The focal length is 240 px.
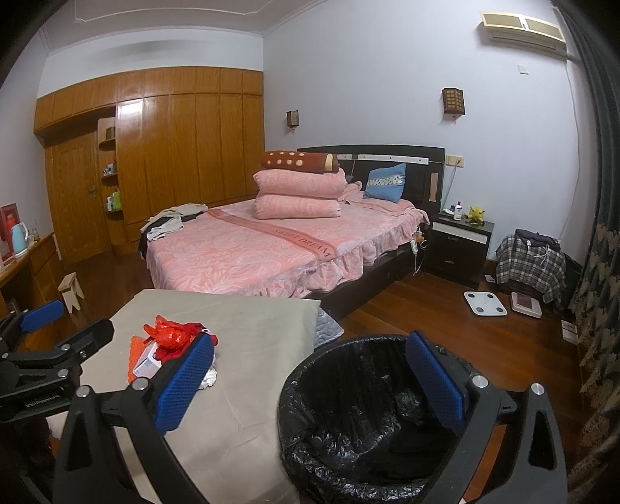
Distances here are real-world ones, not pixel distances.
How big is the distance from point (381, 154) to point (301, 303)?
6.814 feet

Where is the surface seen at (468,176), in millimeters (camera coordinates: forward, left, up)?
(1612, -1357, 758)

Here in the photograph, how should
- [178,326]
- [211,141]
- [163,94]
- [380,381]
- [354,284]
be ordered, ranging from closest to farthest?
[178,326]
[380,381]
[354,284]
[163,94]
[211,141]

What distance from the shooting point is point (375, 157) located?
2.19 m

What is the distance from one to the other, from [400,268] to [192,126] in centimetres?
320.5

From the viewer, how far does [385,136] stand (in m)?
2.08

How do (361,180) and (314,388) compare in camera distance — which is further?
(361,180)

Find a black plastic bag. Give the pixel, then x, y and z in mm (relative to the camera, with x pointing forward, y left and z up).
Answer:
(348,434), at (398, -79, -351)

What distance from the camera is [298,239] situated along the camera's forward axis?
122.8 centimetres

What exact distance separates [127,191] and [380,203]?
304.7 centimetres

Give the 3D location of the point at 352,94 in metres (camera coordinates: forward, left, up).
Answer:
(2.151, -0.472, 1.926)

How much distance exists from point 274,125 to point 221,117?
85.9 centimetres

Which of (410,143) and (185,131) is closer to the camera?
(410,143)

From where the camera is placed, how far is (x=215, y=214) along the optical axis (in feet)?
6.37

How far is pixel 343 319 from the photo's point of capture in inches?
52.76

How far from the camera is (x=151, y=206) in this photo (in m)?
2.64

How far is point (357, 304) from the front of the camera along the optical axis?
4.597 feet

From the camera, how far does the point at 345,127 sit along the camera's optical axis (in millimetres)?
2378
